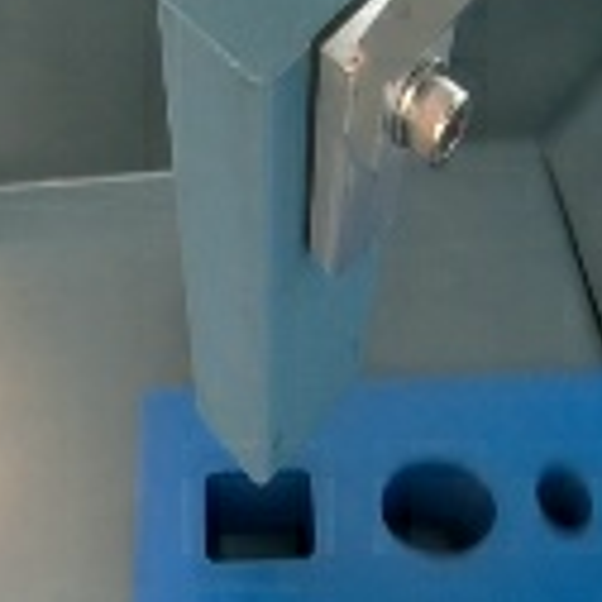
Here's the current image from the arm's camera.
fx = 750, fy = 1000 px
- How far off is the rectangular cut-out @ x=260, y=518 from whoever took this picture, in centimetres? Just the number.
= 32.4
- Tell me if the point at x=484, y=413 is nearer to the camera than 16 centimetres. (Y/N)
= N.
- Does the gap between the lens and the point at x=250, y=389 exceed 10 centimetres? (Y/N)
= Y.
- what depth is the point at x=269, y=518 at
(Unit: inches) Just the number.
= 12.8
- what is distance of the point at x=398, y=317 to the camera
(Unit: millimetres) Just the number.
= 400
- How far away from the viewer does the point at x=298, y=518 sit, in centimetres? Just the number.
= 32.6
